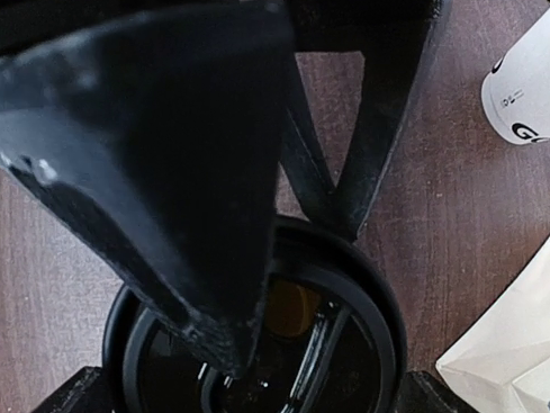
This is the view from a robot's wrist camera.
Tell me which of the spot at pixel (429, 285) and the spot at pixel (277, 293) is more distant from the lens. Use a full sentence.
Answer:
Of the pair the spot at pixel (429, 285) and the spot at pixel (277, 293), the one farther out is the spot at pixel (429, 285).
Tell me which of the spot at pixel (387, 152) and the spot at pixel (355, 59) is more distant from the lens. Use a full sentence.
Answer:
Of the pair the spot at pixel (387, 152) and the spot at pixel (355, 59), the one farther out is the spot at pixel (355, 59).
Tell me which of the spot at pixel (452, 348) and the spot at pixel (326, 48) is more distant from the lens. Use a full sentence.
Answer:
Of the pair the spot at pixel (452, 348) and the spot at pixel (326, 48), the one farther out is the spot at pixel (452, 348).
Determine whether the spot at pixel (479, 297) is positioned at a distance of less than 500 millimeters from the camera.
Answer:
yes
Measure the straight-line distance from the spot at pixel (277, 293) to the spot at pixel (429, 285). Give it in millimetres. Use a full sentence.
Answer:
distance from the spot at pixel (277, 293) to the spot at pixel (429, 285) is roughly 165 millimeters
